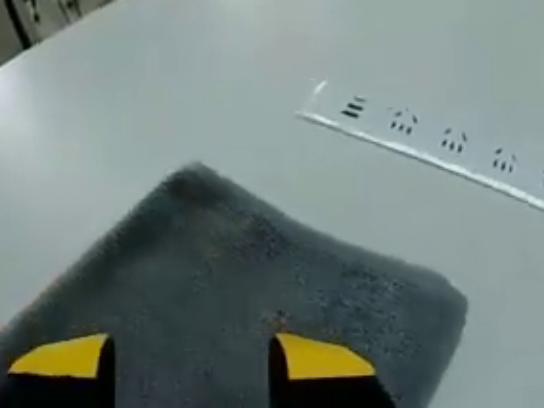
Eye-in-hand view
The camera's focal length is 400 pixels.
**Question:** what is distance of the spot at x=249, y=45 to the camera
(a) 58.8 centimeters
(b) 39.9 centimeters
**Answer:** (b)

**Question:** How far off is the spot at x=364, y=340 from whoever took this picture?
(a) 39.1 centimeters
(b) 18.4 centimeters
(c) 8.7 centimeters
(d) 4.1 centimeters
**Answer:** (b)

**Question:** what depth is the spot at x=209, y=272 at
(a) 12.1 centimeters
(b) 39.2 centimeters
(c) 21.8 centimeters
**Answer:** (c)

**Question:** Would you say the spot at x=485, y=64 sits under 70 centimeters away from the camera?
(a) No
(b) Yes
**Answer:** (b)

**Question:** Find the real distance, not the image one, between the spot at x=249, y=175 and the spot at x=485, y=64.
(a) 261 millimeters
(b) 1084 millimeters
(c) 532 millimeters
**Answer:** (a)

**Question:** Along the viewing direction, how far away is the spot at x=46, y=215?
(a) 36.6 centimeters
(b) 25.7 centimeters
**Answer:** (b)

